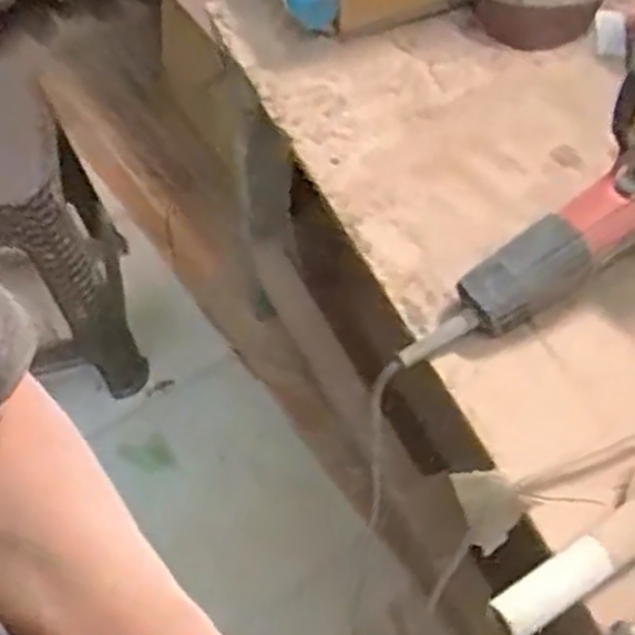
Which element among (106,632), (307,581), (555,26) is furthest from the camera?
(307,581)

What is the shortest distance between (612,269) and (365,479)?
0.694 metres

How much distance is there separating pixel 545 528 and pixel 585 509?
3.5 cm

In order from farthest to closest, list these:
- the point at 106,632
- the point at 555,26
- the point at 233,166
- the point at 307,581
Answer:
the point at 233,166, the point at 307,581, the point at 555,26, the point at 106,632

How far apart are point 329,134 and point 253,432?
2.357 ft

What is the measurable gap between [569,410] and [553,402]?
0.014 meters

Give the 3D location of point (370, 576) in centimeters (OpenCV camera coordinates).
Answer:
(8.1, 39.3, 132.6)

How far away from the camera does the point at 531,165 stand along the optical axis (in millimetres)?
841

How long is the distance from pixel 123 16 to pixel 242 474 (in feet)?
3.222

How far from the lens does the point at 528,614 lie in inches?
23.66

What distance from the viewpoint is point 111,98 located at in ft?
5.930

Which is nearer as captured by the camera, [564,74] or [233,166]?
[564,74]

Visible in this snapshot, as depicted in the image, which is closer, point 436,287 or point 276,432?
point 436,287

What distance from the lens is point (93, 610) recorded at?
0.383m

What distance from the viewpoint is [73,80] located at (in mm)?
1835

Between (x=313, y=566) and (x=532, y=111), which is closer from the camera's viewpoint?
(x=532, y=111)

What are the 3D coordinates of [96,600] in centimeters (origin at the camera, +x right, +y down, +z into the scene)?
(-9.5, 12.2, 38.4)

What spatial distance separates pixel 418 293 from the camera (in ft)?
2.489

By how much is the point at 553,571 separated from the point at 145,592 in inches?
13.01

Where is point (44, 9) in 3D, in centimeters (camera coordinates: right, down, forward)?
(-54.7, -62.0, 179.3)

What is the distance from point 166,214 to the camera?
64.52 inches

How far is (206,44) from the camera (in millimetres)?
1432

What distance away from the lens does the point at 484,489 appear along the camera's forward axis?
0.677m
